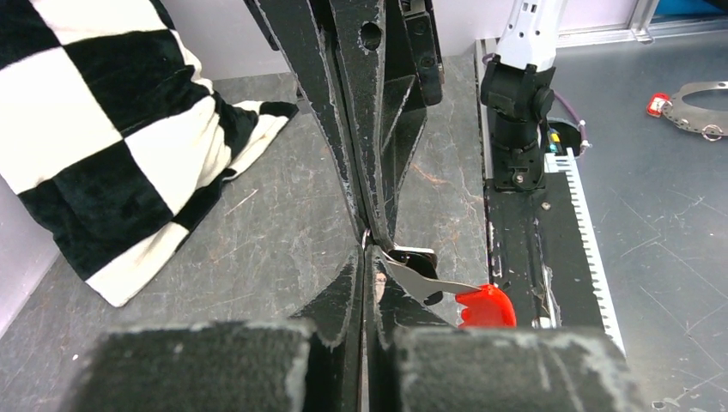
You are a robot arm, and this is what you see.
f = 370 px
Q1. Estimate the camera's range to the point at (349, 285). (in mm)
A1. About 103 millimeters.

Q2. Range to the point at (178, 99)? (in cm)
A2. About 57.0 centimeters.

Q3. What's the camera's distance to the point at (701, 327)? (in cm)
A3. About 38.3 centimeters.

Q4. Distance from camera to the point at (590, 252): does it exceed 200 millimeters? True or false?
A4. True.

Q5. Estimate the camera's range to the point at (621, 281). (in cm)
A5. About 42.6 centimeters.

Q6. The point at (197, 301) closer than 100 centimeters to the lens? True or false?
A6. True.

